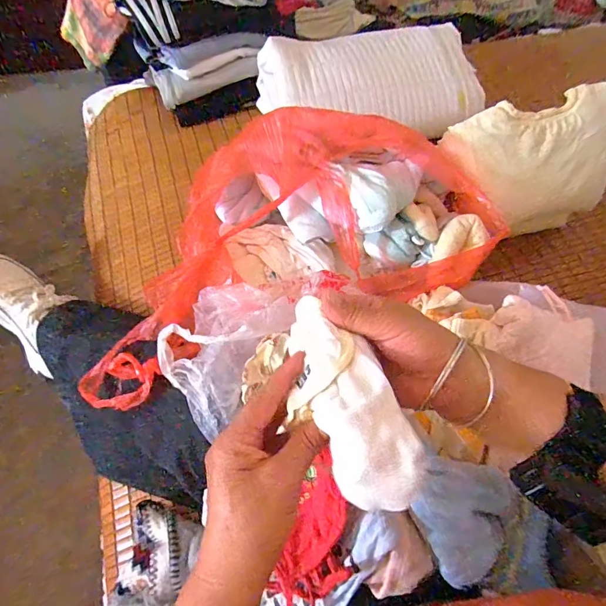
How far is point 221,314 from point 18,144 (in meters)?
1.703

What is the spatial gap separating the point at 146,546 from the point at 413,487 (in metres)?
0.401

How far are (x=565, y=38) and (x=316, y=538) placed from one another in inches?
62.18

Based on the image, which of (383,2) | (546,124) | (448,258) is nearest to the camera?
(448,258)

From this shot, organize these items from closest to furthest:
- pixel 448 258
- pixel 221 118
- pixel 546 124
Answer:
pixel 448 258
pixel 546 124
pixel 221 118

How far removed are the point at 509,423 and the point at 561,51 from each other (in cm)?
146.1

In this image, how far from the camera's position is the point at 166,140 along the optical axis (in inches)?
33.67

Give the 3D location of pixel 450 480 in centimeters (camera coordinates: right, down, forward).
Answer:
(12.6, 15.2, 34.8)

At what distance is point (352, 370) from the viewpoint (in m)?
0.278

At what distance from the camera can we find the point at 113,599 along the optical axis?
47.1 centimetres

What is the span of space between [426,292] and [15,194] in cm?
181.5

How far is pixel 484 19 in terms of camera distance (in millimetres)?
1232

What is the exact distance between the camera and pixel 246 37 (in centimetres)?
82.1

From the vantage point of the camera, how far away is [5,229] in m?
1.580

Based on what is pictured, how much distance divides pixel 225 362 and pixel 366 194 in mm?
267

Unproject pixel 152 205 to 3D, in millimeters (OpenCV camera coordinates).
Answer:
(-291, -188, 784)

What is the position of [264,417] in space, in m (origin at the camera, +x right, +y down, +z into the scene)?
(-0.027, 0.079, 0.281)

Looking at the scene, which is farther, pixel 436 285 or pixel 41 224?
pixel 41 224

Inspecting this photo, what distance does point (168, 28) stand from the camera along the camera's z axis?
0.748 meters

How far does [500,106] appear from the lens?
0.575 m

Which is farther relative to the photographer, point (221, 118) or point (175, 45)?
point (221, 118)

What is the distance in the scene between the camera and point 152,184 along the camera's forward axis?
80.9 cm

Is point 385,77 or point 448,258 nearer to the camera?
point 448,258
